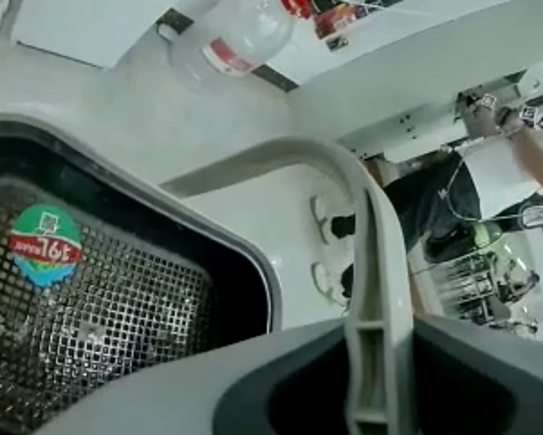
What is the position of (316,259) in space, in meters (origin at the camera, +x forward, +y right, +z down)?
(1.446, 0.228, 0.221)

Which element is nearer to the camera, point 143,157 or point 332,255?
point 143,157

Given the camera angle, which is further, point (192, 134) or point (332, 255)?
point (332, 255)

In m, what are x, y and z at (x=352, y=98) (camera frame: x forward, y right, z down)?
(1.446, 0.435, -0.694)

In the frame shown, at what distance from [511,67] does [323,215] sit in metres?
1.35

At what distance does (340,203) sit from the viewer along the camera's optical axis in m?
1.91

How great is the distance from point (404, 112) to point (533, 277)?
432.7 cm

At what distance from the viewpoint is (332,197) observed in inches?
72.59

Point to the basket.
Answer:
(110, 342)

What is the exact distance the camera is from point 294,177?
151.7 centimetres

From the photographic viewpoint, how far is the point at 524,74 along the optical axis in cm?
93.5

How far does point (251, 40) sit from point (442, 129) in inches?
67.43

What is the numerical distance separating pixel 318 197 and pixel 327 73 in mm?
773

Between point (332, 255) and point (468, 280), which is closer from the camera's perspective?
point (332, 255)

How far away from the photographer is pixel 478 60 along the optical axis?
99.5 centimetres

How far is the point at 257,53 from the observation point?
89.4cm

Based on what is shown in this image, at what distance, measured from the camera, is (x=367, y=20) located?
1227 mm

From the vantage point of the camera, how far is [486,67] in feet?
3.21
